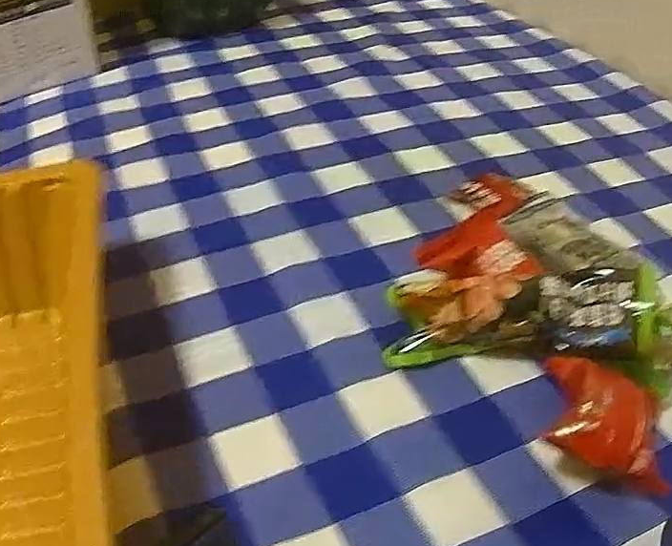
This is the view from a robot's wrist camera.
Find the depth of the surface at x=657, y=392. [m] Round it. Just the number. 0.27
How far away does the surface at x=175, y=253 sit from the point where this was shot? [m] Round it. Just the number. 0.36
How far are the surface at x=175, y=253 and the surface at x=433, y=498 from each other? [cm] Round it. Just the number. 19
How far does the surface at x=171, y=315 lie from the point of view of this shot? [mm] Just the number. 327
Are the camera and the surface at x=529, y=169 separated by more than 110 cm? Nope
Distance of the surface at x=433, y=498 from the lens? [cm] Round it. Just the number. 24
